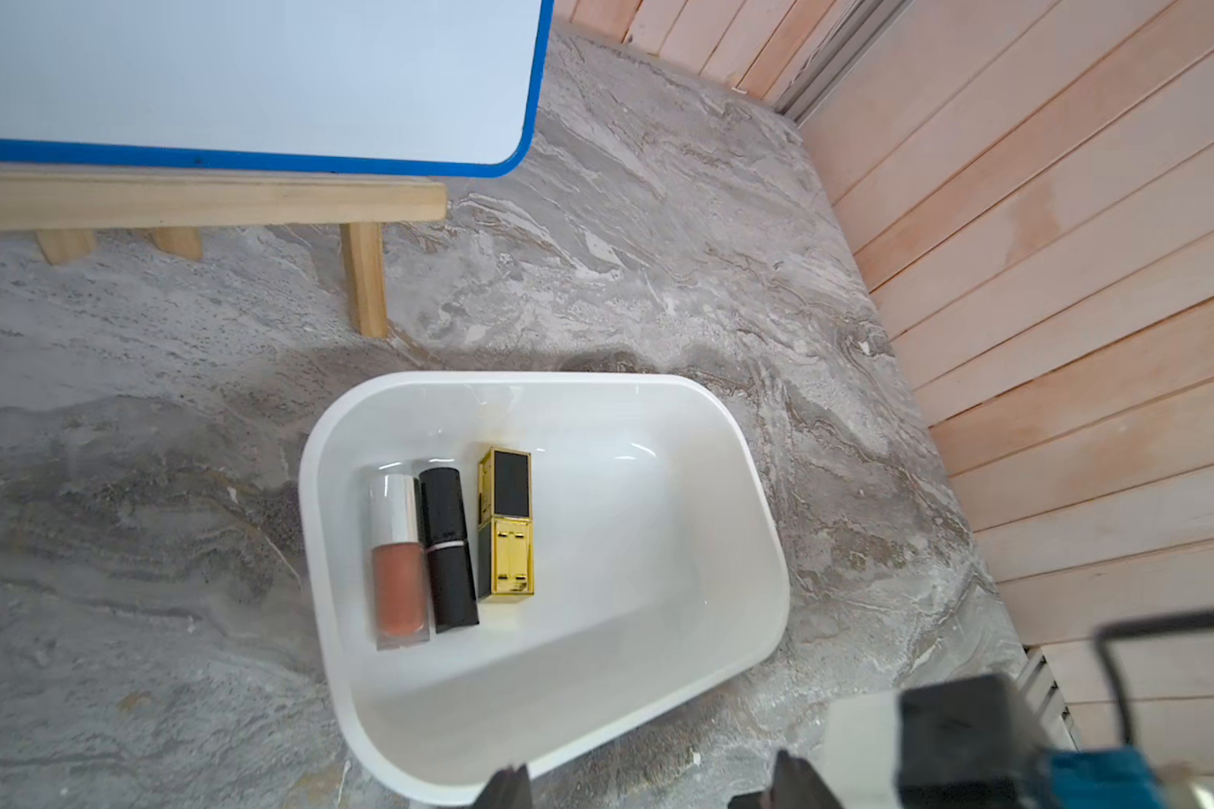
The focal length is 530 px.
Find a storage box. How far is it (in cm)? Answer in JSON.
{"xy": [629, 589], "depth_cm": 32.5}
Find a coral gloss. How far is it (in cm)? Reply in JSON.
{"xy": [398, 565], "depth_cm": 23.7}
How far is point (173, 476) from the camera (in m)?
0.221
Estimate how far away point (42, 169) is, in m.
0.155
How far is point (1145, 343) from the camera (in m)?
0.511
